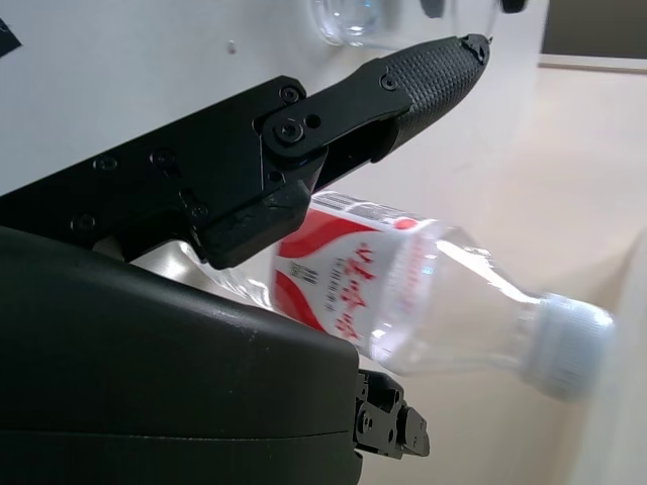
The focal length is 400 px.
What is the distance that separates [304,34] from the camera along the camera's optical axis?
0.22m

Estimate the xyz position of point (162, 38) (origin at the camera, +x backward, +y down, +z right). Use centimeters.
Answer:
(-15.4, -8.0, -6.7)

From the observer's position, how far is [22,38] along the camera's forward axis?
0.392 ft

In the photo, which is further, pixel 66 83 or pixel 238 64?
pixel 238 64

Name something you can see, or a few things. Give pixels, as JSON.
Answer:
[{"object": "bottle", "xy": [403, 293]}]

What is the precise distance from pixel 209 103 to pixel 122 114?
4.1 cm

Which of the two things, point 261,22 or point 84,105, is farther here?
point 261,22

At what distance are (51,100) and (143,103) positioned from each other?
0.105 ft

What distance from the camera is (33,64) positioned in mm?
124

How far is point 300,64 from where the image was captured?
0.724ft

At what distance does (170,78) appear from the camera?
0.16m

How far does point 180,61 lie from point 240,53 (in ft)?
0.11

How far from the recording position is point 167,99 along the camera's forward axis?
0.16 m

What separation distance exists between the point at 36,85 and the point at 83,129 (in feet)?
0.06

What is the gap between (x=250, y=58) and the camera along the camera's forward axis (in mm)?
192

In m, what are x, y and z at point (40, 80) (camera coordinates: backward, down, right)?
(-0.126, -0.052, -0.093)

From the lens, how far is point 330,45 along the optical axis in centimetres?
23.7
